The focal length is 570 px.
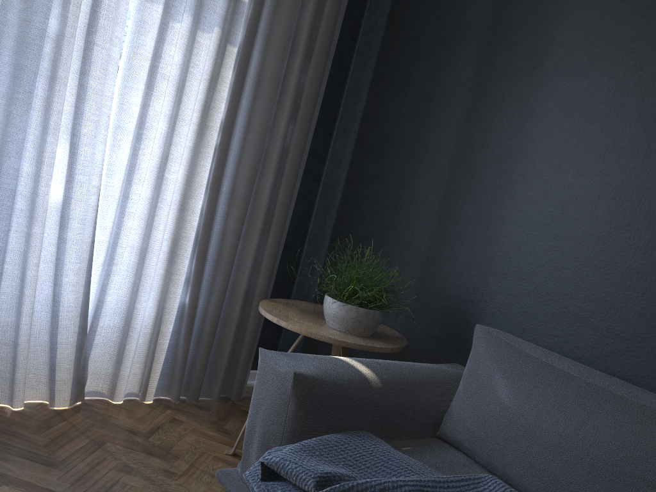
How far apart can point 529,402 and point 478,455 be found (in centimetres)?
22

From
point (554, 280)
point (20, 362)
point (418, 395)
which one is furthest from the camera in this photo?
point (20, 362)

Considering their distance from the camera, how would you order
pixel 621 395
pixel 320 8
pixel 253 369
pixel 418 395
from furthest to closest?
pixel 253 369
pixel 320 8
pixel 418 395
pixel 621 395

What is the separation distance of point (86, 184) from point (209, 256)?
61cm

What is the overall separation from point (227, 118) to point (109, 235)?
69 centimetres

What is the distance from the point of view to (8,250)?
2.05m

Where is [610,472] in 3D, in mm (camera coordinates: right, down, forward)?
(661, 509, 1331)

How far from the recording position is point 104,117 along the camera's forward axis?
2.16 metres

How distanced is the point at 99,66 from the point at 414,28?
1426 millimetres

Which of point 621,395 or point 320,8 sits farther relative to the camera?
point 320,8

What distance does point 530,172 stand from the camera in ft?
6.81

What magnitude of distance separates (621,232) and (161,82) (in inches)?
68.8

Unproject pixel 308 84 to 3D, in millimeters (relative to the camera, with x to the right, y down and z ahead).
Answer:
(-90, -787, 2627)

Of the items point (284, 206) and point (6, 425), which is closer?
point (6, 425)

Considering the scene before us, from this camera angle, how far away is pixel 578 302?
6.11 ft

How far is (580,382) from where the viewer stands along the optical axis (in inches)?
59.6

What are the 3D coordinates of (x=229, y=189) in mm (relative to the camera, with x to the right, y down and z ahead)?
(-443, -296, 2560)

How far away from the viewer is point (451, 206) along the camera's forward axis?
7.65ft

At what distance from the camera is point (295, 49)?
2.57m

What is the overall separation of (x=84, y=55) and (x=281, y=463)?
1592mm

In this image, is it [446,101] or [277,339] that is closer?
[446,101]

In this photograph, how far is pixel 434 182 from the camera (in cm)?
243

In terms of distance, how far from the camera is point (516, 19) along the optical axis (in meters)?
2.22
